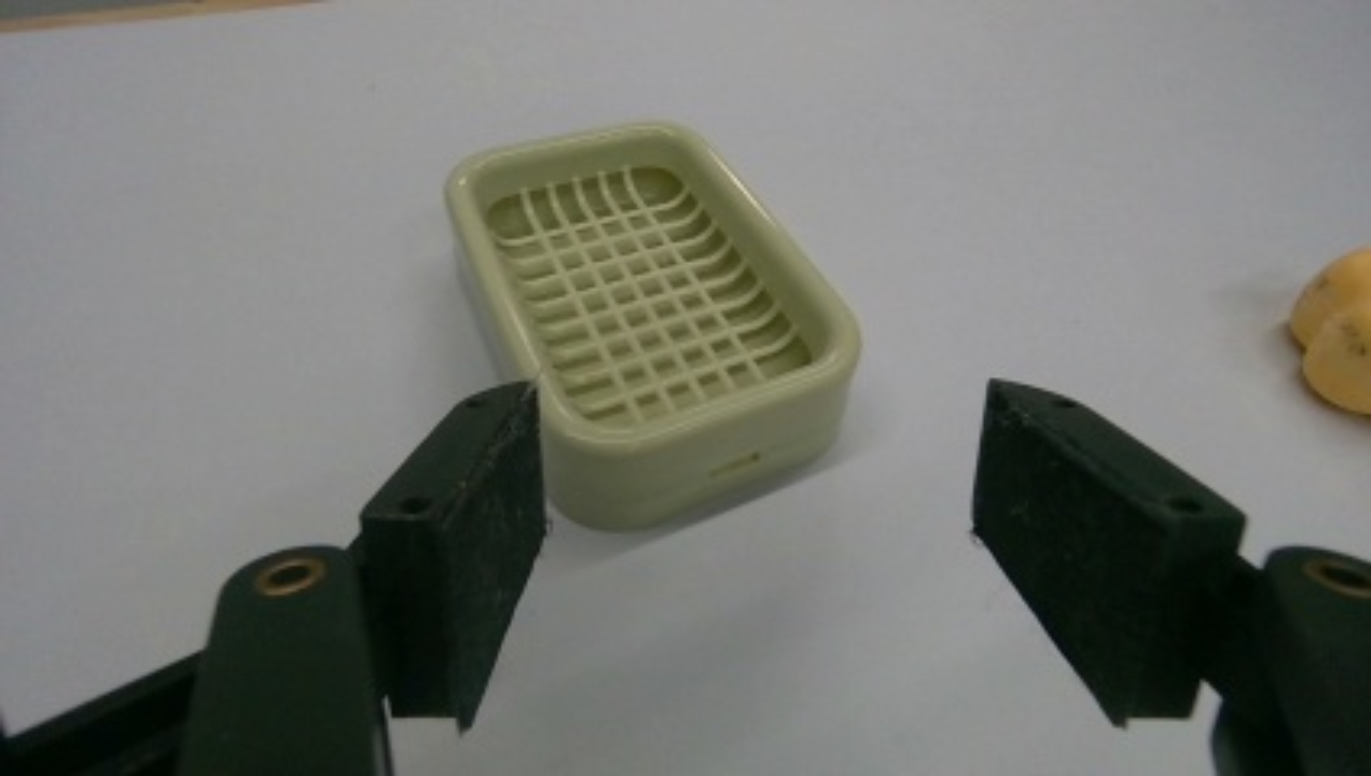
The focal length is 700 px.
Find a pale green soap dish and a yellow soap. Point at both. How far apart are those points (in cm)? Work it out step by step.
Pale green soap dish: pixel (674, 321), depth ≈ 19.9 cm
Yellow soap: pixel (1330, 315), depth ≈ 21.3 cm
Offset across the image ≈ 20.0 cm
Depth offset = 21.3 - 19.9 = 1.4 cm
Straight-line distance = √(offset across the image² + depth offset²) = √(20.0² + 1.4²) = 20.0 cm
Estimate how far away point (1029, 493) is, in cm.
8.9
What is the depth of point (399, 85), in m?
0.299
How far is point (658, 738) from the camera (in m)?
0.146
